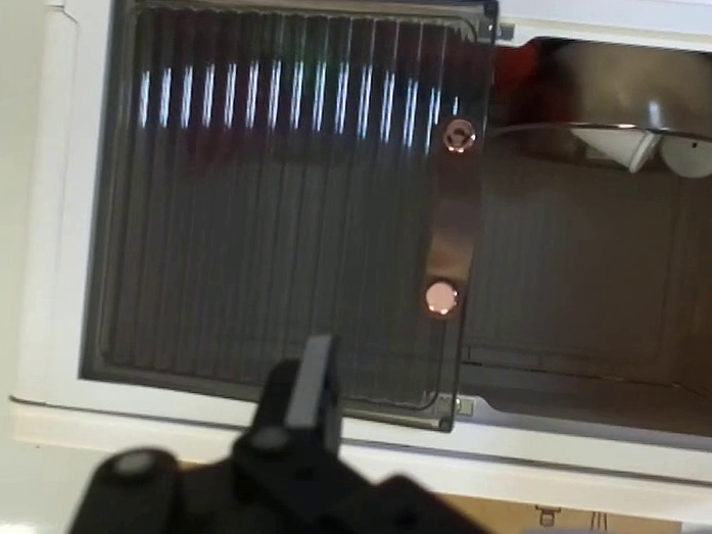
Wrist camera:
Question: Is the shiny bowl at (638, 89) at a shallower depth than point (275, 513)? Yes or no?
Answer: no

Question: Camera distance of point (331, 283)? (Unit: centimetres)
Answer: 38.5 cm

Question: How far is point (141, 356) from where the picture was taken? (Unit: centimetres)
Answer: 39.6 cm

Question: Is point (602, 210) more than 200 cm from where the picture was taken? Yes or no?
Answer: no

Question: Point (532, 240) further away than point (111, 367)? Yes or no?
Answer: yes

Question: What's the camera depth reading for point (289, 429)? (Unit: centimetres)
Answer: 11.9 cm

